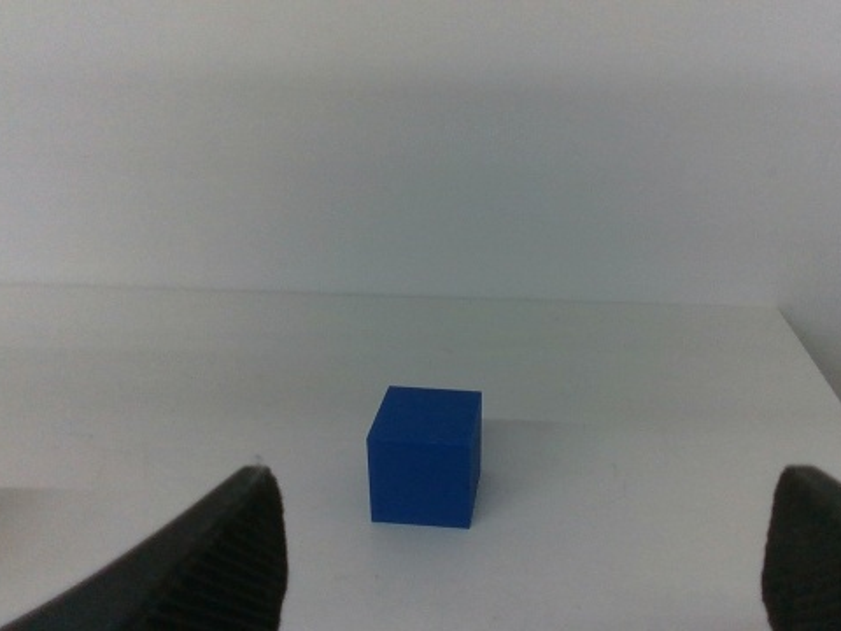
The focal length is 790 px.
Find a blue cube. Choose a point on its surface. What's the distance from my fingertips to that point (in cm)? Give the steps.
Where the fingertips would meet: pixel (522, 533), depth ~ 11.9 cm
Blue cube: pixel (424, 458), depth ~ 37.6 cm
Ahead = object depth - fingertip depth = 37.6 - 11.9 = 25.7 cm
Right of the fingertips ~ -3.0 cm
Down from the fingertips ~ 3.4 cm
Distance = sqrt(ahead**2 + right**2 + down**2) = sqrt(25.7**2 + (-3.0)**2 + 3.4**2) = 26.1 cm
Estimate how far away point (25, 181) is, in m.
0.63
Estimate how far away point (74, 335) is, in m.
0.59
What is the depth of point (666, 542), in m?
0.39
